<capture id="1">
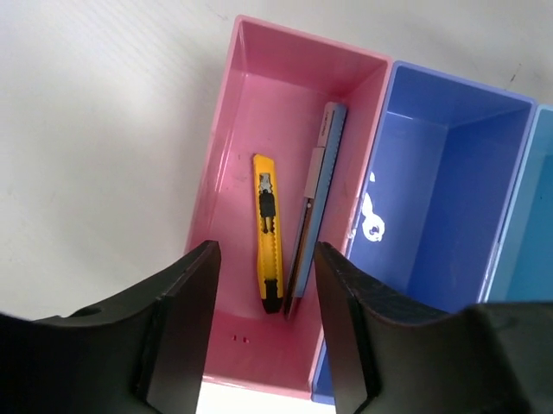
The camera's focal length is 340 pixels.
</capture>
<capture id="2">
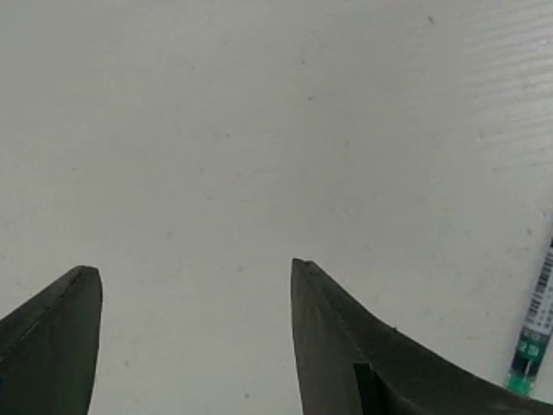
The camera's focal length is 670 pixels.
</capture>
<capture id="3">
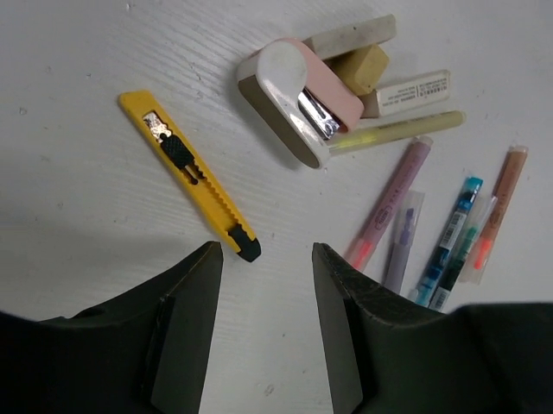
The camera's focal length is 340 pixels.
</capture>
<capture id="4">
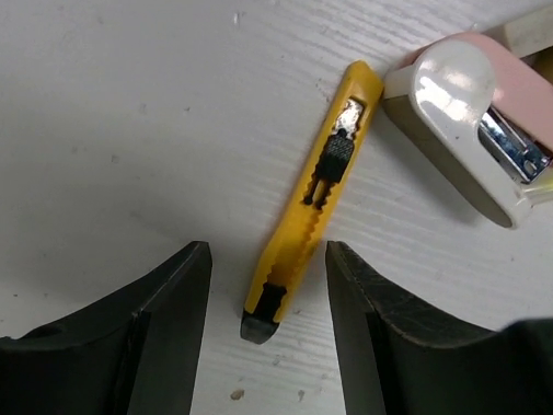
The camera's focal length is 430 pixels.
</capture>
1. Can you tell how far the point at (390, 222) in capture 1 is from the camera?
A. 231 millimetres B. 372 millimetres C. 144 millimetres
A. 231 millimetres
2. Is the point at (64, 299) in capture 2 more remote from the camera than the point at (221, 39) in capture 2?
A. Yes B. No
B. No
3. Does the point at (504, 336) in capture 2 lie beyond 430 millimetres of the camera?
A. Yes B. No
B. No
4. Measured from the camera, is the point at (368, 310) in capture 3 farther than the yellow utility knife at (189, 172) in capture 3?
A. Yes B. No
B. No
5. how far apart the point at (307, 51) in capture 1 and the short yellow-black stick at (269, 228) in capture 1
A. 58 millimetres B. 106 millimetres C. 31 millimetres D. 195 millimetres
B. 106 millimetres
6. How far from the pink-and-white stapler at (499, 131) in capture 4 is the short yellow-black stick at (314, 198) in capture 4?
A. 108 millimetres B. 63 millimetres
B. 63 millimetres
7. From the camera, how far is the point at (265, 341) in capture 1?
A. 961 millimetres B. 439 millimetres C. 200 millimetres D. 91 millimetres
C. 200 millimetres
